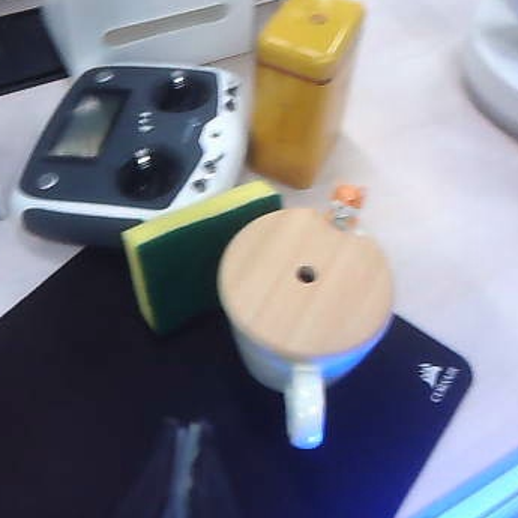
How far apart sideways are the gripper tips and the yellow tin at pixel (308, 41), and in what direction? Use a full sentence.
The off-center distance of the yellow tin from the gripper centerline is 4.4 cm right.
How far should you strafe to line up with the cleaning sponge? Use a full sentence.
The lateral move that lines the hand up with the cleaning sponge is 4.3 cm left.
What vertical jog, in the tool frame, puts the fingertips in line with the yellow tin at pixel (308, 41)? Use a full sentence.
The up/down offset of the yellow tin at pixel (308, 41) from the tool axis, in gripper coordinates, is 7.6 cm down.
